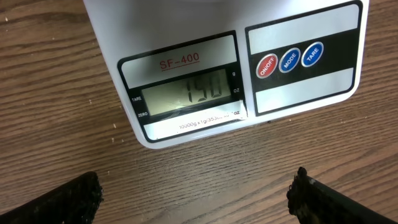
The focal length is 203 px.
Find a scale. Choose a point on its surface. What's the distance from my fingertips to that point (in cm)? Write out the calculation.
Where the fingertips would meet: pixel (198, 184), depth ~ 9.5 cm
Scale: pixel (125, 37), depth ~ 10.7 cm
Forward = object depth - fingertip depth = 10.7 - 9.5 = 1.2 cm
Right of the fingertips ~ -3.9 cm
Down from the fingertips ~ -7.3 cm
Total distance = sqrt(forward**2 + right**2 + down**2) = sqrt(1.2**2 + (-3.9)**2 + (-7.3)**2) = 8.4 cm
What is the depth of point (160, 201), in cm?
16.4
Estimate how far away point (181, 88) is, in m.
0.121
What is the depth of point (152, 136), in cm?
13.1
